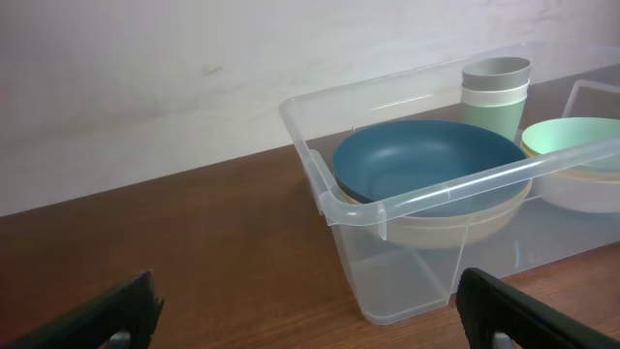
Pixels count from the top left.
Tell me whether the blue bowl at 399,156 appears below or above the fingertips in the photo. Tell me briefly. The blue bowl at 399,156 appears above the fingertips in the photo.
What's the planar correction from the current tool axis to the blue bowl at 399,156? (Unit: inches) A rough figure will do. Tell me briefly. You'd move 5 inches to the right and 4 inches down.
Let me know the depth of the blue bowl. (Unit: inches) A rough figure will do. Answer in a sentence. The camera sees the blue bowl at a depth of 16 inches.
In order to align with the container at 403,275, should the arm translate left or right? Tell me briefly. Measured against the claw, the container at 403,275 lies right.
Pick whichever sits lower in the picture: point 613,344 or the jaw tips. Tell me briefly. Point 613,344 is lower in the picture.
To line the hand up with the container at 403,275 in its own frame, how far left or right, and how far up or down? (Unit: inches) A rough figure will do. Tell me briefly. You'd move 3 inches to the right and 4 inches down.
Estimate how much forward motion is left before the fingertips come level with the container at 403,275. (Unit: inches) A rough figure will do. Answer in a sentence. The container at 403,275 lies ahead of the gripper tips, along the gripper axis, by 4 inches.
